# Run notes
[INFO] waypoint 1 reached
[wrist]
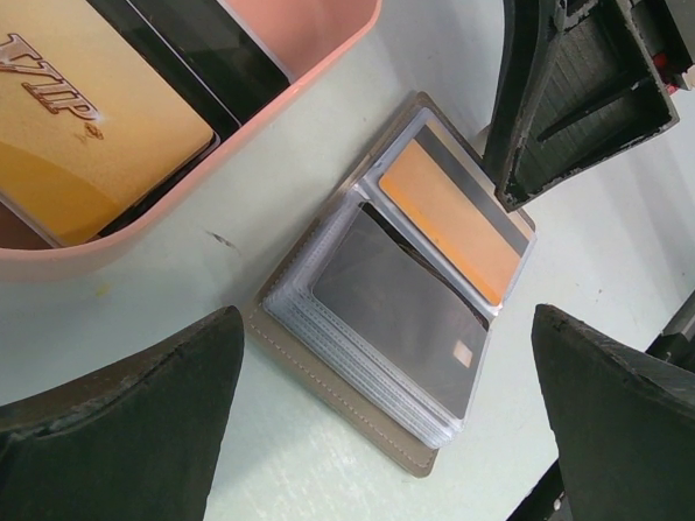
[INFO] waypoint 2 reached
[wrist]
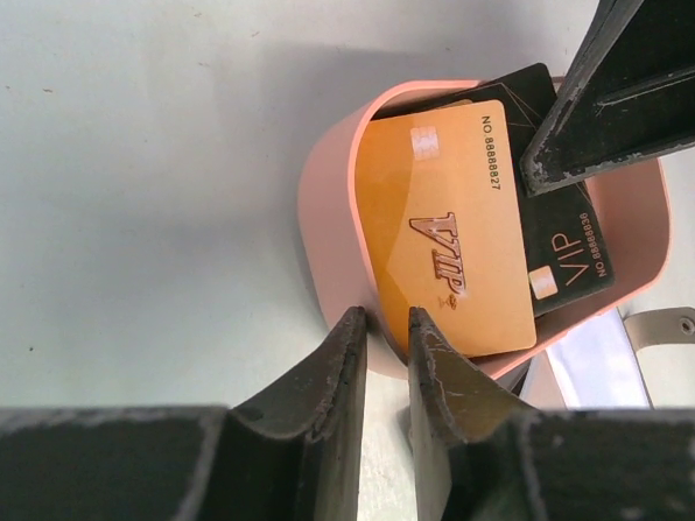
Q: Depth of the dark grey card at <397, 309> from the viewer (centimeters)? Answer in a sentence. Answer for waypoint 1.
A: As far as I can tell, the dark grey card at <397, 309> is 20.2 centimeters from the camera.
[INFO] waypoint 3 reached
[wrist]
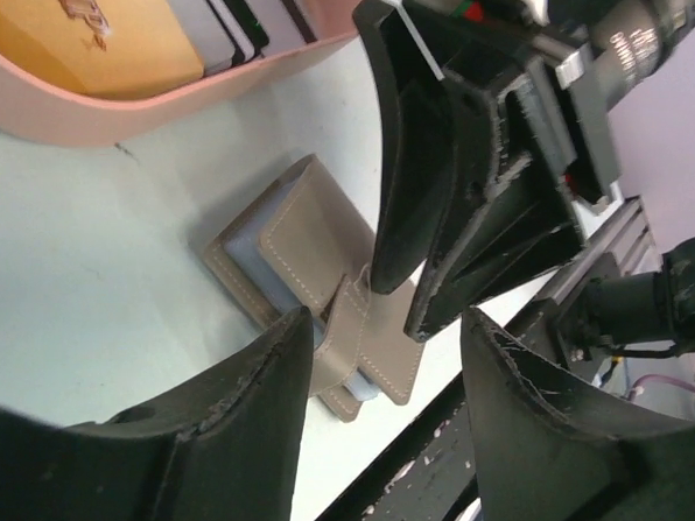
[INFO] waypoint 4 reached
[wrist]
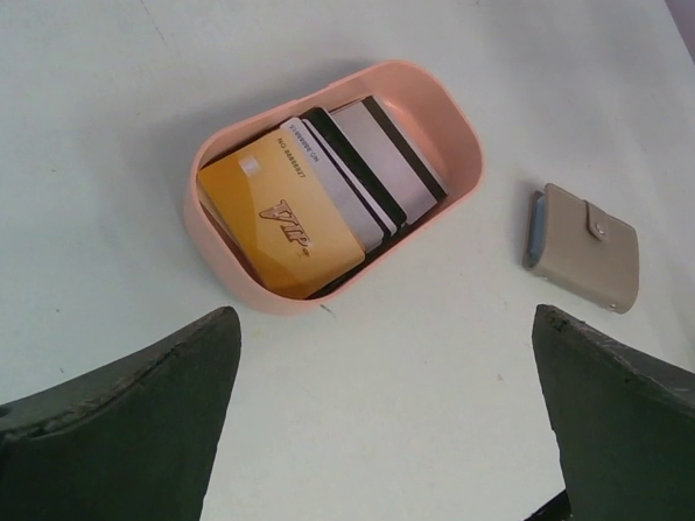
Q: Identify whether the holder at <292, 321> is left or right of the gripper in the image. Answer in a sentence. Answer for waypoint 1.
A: Relative to my fingers, the holder at <292, 321> is on my left.
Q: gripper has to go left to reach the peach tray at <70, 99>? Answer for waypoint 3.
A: yes
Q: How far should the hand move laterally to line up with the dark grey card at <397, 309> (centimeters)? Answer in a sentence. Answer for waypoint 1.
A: Centering the tool tip on the dark grey card at <397, 309> calls for a sideways translation of 0.4 centimeters right.
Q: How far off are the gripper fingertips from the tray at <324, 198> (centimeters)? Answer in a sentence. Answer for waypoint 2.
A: From the fingertips, the distance to the tray at <324, 198> comes to 4.0 centimeters.
